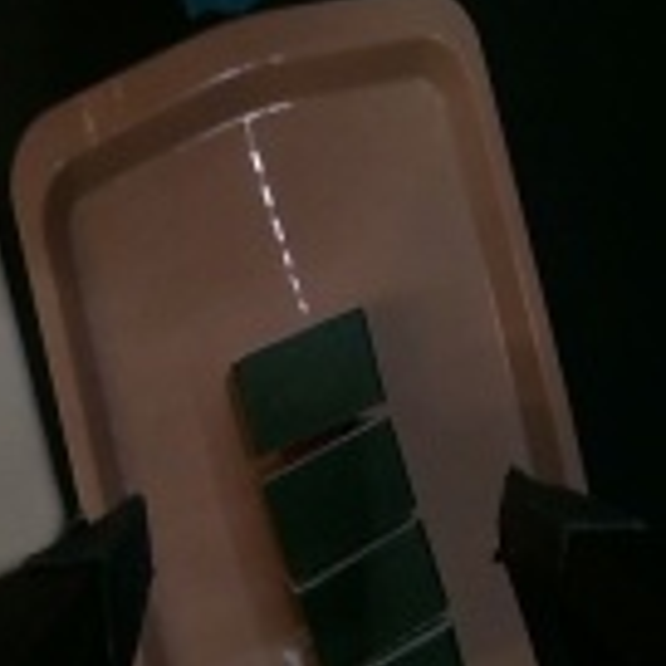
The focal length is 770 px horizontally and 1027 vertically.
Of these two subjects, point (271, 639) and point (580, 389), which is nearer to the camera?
point (271, 639)

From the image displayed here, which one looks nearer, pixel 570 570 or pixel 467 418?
pixel 570 570

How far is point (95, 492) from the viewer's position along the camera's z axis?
0.22 m

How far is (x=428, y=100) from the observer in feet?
0.88

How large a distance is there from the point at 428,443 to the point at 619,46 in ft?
0.43

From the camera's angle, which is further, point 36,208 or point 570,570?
point 36,208

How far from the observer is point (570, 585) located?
0.12 meters

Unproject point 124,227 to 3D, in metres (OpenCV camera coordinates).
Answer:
(-0.065, -0.024, 0.240)

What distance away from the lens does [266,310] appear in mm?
247

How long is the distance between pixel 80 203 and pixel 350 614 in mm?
125

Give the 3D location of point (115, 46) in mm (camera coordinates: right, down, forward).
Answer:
(-69, -67, 245)

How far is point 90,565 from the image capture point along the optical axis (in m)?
0.11

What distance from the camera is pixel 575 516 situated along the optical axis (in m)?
0.12

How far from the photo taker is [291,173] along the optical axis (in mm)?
254

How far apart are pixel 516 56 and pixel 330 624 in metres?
0.16

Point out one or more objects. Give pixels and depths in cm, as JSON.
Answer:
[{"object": "pink tray", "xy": [168, 276], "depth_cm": 24.1}]

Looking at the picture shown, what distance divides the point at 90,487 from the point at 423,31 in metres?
0.15

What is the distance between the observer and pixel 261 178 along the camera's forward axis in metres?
0.25
